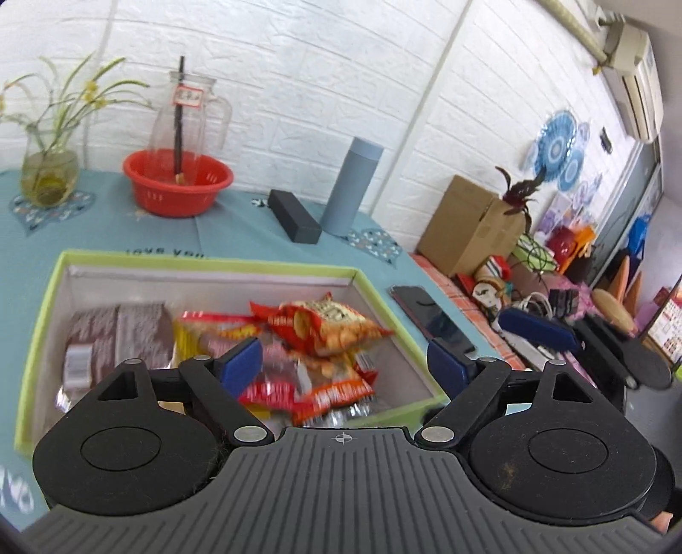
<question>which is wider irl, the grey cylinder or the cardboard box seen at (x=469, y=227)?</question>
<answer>The cardboard box.</answer>
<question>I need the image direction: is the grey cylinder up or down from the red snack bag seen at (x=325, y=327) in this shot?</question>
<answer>Up.</answer>
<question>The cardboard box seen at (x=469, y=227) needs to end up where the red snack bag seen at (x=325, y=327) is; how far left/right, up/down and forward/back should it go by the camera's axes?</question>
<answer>Left: 33.7 cm, down: 14.6 cm, back: 56.5 cm.</answer>
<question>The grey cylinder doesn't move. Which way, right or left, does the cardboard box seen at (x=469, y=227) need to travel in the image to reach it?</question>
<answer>Left.</answer>
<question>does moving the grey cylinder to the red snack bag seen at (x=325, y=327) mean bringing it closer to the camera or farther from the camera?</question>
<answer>Closer.</answer>
